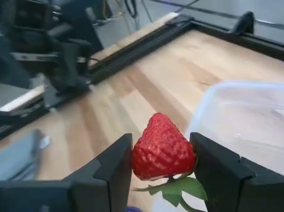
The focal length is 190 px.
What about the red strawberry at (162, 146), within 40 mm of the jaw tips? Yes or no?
Yes.
